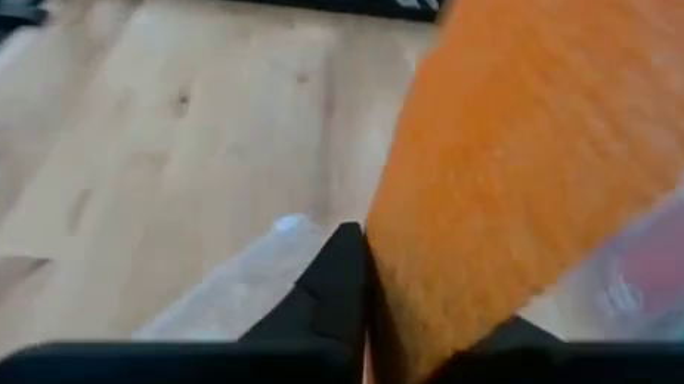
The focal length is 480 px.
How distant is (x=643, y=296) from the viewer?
29.3 centimetres

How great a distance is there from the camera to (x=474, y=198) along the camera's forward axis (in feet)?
0.23

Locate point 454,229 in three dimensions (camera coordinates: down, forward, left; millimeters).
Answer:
(6, 73, -17)

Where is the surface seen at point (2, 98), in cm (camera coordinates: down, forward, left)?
(-7.7, 37.5, 27.8)

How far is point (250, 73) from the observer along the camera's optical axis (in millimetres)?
456

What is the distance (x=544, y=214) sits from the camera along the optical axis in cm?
6.2

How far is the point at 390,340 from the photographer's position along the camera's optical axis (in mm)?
85

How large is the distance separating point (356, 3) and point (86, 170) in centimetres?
37.7

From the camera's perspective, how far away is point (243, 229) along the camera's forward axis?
32.2 centimetres

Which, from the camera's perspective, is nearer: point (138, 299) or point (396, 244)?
point (396, 244)

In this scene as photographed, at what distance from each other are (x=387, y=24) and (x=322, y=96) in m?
0.19

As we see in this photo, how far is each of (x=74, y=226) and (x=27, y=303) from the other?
57 mm

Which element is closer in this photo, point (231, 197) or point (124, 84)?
point (231, 197)

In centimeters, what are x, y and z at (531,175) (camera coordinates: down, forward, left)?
(-0.2, 6.3, -2.5)

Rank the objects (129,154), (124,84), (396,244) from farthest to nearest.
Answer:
(124,84)
(129,154)
(396,244)

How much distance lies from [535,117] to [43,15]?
0.55m

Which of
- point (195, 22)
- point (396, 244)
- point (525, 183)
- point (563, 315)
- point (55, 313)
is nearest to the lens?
point (525, 183)

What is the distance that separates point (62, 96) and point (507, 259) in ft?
1.38

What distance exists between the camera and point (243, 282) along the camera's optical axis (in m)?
0.29

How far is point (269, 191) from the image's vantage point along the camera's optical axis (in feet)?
1.15

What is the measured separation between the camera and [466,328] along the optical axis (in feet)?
0.21

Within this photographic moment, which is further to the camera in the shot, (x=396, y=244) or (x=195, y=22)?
(x=195, y=22)

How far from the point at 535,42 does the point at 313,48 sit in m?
0.47
